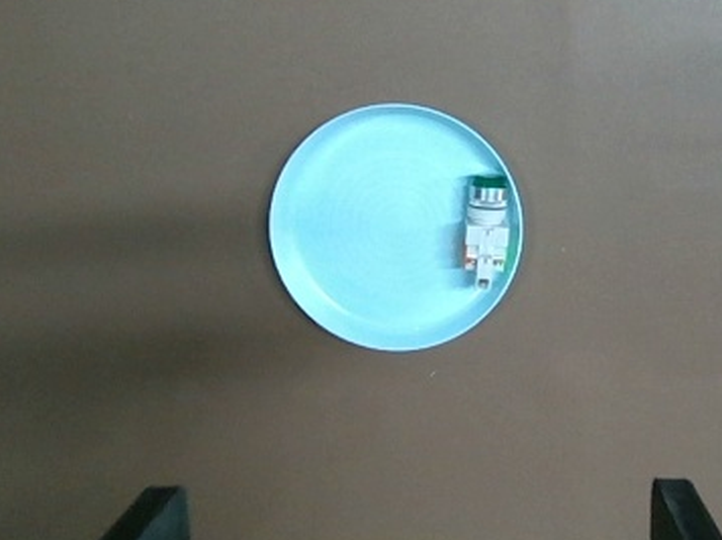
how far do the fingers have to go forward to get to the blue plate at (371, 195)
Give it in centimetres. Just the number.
42.1
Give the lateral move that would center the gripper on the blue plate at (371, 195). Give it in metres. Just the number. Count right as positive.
-0.067
